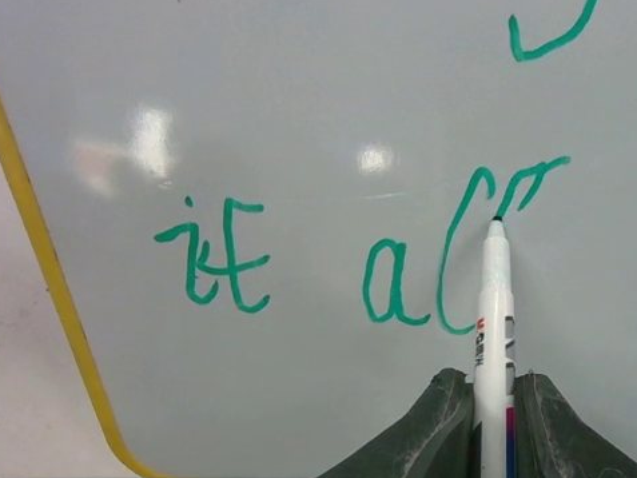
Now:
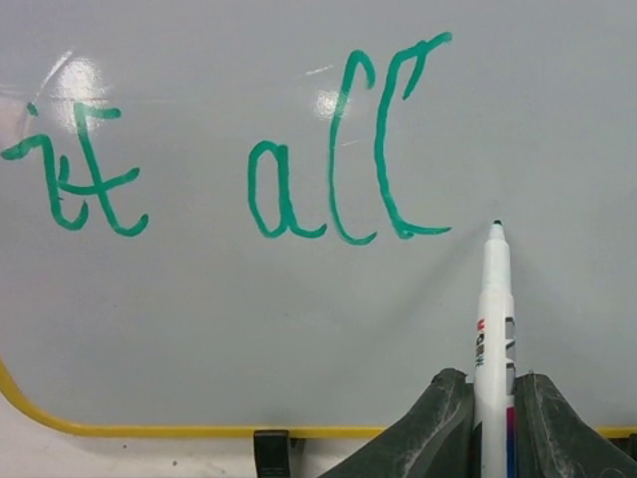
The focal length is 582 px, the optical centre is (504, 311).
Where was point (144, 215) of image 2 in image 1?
[266, 295]
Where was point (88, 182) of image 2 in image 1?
[223, 264]
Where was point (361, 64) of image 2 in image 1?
[484, 179]
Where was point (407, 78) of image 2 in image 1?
[525, 192]
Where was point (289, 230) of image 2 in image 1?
[395, 317]
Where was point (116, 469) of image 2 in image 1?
out of view
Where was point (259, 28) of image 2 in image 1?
[397, 144]
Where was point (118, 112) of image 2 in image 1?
[261, 207]
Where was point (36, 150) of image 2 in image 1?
[184, 235]
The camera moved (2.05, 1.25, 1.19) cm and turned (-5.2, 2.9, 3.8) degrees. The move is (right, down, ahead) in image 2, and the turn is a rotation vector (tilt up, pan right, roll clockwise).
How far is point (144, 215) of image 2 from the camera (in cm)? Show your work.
Match in image 1: (266, 295)
Lens distortion: small
With the camera's turn undone = (266, 295) rotated by (5.2, -2.9, -3.8) degrees = (227, 258)
Disparity in x = 227 - 144 = 83 px
Pixels from centre = 227 - 504 = -277 px
Depth = (focal length * move right - pixels from centre * move ahead) / disparity = (582 * 2.05 - (-277) * 1.19) / 83 = (1193.1 - (-329.63)) / 83 = 1522.73 / 83 = 18.3 cm
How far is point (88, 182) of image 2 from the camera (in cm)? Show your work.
Match in image 1: (223, 264)
Lens distortion: too large to triangulate
Depth by eye: about 16.8 cm
